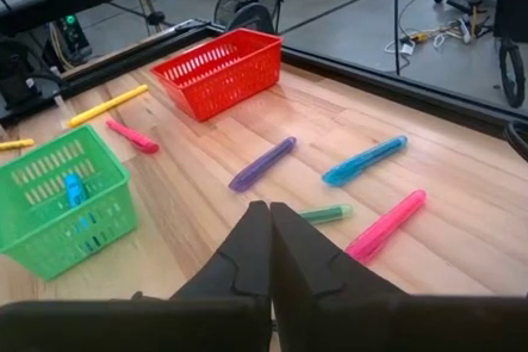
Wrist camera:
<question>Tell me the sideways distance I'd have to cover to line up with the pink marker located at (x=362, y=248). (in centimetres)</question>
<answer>right 8 cm</answer>
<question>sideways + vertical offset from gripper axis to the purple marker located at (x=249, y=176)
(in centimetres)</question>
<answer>right 1 cm; down 9 cm</answer>
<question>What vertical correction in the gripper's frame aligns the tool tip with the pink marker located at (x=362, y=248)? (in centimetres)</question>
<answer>down 10 cm</answer>
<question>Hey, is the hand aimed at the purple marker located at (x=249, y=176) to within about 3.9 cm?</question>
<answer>nope</answer>
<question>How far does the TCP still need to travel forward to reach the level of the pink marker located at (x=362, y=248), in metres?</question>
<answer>0.12 m</answer>
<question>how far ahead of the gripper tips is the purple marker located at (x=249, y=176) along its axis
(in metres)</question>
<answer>0.23 m</answer>
